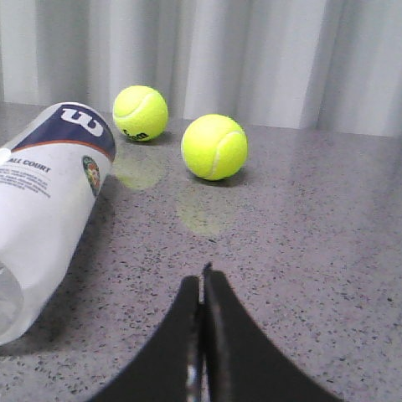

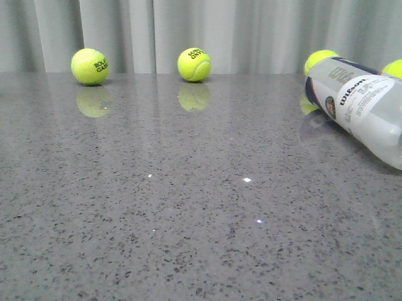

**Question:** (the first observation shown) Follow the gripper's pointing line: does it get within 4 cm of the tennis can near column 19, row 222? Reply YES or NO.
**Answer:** NO

